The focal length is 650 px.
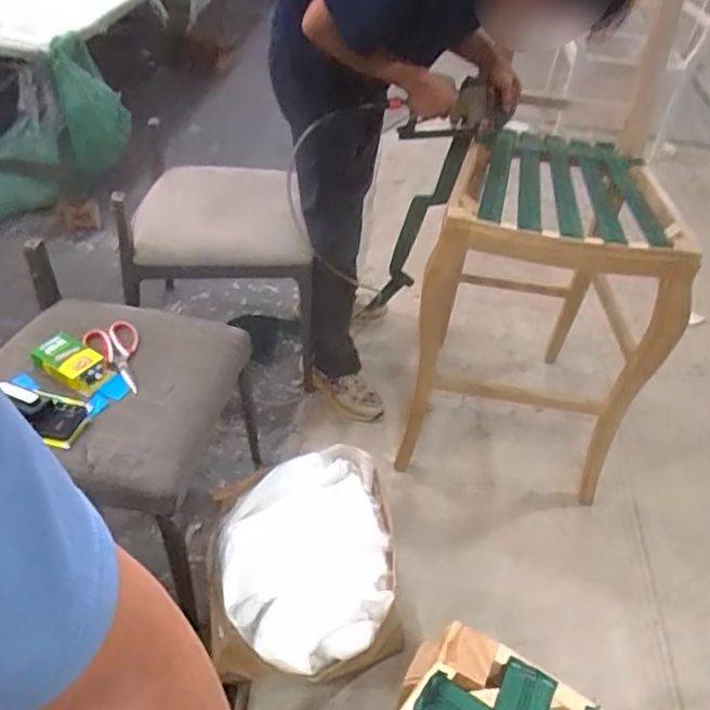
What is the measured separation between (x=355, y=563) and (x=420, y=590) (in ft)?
0.94

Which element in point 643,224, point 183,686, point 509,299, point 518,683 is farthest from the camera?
point 509,299

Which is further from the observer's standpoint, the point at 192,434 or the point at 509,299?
the point at 509,299

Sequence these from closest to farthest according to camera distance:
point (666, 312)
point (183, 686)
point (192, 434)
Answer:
point (183, 686) → point (192, 434) → point (666, 312)

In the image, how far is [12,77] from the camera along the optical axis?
207.9 centimetres

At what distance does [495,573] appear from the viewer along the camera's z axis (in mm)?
1465

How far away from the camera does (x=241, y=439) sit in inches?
68.88

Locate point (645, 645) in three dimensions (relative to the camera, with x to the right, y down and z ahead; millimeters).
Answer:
(612, 612, 1379)

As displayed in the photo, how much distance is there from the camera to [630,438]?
68.87 inches

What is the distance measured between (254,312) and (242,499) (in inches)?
35.95

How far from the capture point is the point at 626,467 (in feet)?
5.53

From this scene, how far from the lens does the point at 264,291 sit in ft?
7.22

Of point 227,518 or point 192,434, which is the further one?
point 227,518

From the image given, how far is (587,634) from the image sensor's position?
1.40 m

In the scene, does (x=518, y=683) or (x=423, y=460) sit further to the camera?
(x=423, y=460)

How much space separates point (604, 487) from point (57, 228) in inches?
79.97

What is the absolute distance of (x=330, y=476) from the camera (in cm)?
134.0

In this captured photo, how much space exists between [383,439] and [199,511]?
0.49 metres

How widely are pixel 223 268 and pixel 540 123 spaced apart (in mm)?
1658

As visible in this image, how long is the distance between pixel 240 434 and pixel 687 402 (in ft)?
4.20

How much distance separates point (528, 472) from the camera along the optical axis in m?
1.68

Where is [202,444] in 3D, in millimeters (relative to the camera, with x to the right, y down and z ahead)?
(-259, 152, 1116)

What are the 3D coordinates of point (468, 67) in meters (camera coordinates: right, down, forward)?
(0.241, -0.612, 1.395)
